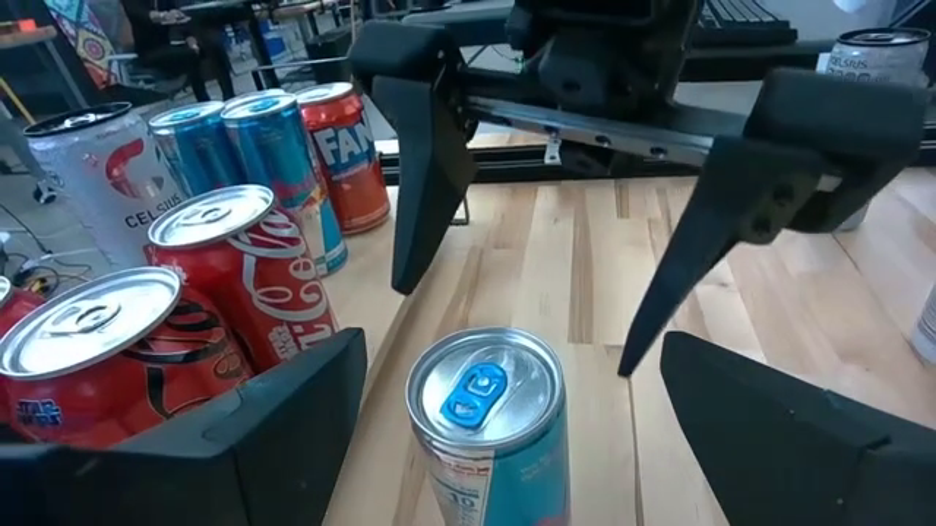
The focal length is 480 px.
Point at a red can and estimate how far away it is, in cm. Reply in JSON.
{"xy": [329, 101], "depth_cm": 37.4}
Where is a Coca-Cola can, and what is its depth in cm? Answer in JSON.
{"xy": [228, 241], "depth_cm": 19.5}
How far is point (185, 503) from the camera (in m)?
0.050
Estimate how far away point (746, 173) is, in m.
0.134
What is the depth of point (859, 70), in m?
0.348
